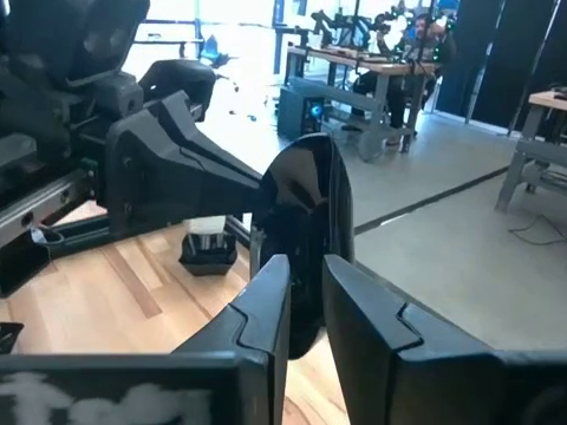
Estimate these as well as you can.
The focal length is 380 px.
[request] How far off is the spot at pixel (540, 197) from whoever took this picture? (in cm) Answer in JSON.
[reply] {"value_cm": 311.3}
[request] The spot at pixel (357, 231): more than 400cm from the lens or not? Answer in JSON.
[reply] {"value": false}
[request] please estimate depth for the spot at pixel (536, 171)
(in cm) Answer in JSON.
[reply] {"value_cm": 283.4}
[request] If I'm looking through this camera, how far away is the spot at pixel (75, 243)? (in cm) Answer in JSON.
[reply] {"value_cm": 62.2}
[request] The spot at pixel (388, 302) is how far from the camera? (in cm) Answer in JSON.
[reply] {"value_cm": 7.7}
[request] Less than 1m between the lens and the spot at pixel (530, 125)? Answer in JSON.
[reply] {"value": false}
